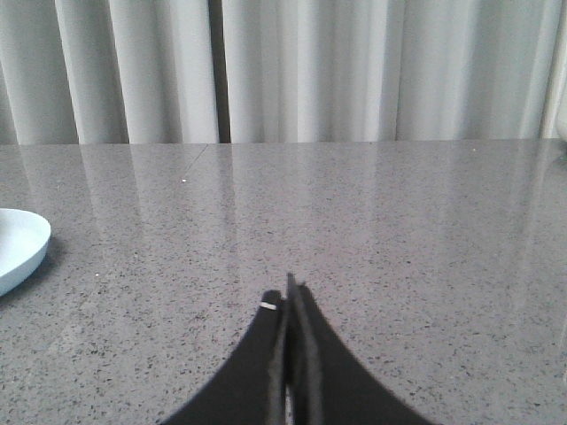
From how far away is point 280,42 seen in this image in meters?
0.695

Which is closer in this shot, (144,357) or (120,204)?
(144,357)

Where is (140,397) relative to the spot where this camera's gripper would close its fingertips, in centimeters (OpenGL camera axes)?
(-7.5, -6.8, -10.9)

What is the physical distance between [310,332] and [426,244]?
31.3 cm

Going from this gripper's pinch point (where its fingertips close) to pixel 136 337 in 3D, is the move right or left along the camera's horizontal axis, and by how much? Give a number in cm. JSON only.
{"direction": "left", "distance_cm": 9.1}

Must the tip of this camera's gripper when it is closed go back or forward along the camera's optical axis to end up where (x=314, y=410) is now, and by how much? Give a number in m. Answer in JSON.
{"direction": "back", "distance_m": 0.053}

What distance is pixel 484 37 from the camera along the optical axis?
67.8 cm

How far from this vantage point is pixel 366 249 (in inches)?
14.61

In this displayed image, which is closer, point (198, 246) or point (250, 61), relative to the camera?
point (198, 246)

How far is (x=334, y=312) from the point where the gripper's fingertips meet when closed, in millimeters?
179

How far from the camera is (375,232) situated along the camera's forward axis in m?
0.403

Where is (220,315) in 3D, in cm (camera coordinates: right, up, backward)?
(-4.0, -7.5, -28.9)

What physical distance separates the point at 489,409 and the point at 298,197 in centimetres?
31.1

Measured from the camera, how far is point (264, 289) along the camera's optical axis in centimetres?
31.6

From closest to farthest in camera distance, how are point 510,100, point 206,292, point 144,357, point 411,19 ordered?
point 144,357, point 206,292, point 411,19, point 510,100

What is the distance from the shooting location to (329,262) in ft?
1.151

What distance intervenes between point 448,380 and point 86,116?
696mm

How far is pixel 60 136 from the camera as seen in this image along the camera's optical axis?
2.521 ft

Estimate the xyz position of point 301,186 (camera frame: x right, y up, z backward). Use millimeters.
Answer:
(25, 19, -527)

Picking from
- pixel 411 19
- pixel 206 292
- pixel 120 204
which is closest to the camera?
pixel 206 292

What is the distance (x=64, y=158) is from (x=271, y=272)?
475mm

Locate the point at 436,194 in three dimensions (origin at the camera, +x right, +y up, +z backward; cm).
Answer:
(17.5, 0.9, -49.3)

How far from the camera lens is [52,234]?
41.2 cm

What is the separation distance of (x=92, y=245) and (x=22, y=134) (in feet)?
1.555

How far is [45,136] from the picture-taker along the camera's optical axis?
760 mm

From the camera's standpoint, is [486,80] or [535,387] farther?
[486,80]

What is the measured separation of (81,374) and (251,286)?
122 millimetres
